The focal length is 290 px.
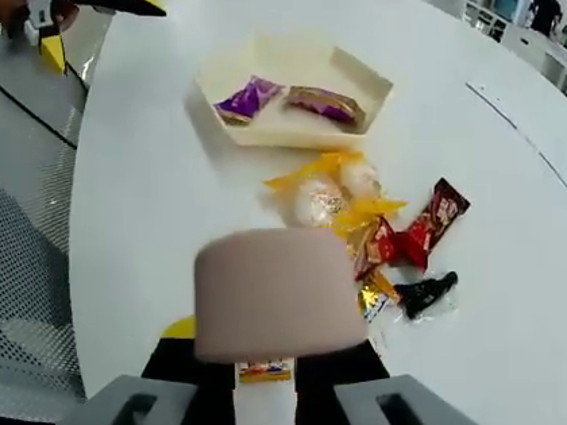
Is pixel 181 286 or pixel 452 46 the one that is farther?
pixel 452 46

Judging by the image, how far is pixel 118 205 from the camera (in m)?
0.208

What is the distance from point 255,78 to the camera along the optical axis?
28.5 cm

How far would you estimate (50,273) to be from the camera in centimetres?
16.9

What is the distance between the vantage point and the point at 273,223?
209mm

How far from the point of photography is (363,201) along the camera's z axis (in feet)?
0.671

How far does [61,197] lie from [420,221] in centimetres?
32.4

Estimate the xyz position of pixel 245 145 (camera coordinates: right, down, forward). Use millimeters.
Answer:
(-33, -59, 242)

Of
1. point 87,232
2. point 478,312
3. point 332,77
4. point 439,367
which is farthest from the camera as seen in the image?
point 332,77

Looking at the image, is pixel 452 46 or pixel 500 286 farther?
pixel 452 46

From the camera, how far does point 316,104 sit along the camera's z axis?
0.889 ft

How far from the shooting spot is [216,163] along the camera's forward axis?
9.44 inches

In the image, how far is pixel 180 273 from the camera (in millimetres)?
181

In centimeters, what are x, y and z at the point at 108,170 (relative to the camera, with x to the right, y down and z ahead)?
(-16.3, -3.6, 22.9)

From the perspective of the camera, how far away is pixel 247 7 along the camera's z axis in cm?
53.9

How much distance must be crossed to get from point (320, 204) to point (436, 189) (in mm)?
113

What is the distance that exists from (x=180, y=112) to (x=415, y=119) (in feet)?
0.885

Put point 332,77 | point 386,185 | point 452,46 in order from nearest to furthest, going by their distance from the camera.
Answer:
point 386,185, point 332,77, point 452,46

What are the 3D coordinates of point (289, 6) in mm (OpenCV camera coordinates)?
(22, -496, 558)

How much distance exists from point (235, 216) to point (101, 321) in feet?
0.413

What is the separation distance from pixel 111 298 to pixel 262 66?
1.029ft

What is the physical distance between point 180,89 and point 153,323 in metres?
0.272

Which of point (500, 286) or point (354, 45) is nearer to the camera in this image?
point (500, 286)
